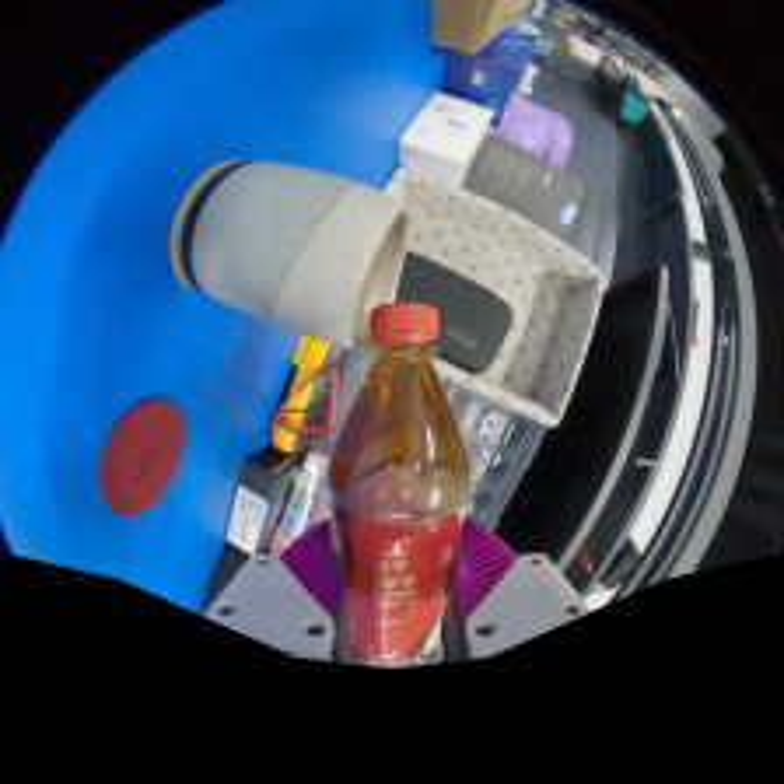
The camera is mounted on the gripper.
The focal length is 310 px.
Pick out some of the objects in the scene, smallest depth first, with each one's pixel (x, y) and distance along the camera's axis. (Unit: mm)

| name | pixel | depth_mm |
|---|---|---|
| grey ceramic mug | [299, 250] | 96 |
| black box | [267, 477] | 336 |
| yellow multimeter | [309, 355] | 349 |
| black electronic device | [474, 320] | 358 |
| dark grey box | [502, 173] | 375 |
| polka dot storage box | [554, 295] | 429 |

